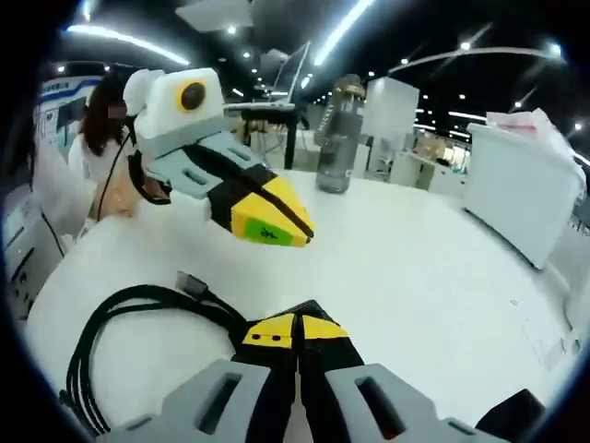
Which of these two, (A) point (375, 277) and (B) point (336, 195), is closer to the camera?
(A) point (375, 277)

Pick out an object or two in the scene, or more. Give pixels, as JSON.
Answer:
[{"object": "black cable", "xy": [138, 309]}]

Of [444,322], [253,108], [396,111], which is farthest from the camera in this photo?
[396,111]

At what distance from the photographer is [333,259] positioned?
7.82 inches

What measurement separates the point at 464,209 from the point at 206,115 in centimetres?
69.8

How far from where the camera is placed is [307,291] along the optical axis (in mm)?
156

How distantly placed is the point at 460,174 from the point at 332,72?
3.928m

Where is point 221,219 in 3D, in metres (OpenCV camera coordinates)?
(-0.052, -0.002, 0.117)

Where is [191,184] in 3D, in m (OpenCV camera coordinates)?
(-0.077, -0.026, 0.117)

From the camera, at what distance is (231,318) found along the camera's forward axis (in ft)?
0.388

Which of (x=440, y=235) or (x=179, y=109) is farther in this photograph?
(x=440, y=235)

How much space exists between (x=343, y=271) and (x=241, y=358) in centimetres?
14.0

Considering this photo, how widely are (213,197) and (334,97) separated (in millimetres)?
300

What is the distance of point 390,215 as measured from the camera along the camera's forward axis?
32.7cm

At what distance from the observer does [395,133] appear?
3974mm

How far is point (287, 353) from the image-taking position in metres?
0.065

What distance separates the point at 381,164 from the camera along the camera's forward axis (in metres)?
4.118

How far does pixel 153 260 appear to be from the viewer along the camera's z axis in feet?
0.499
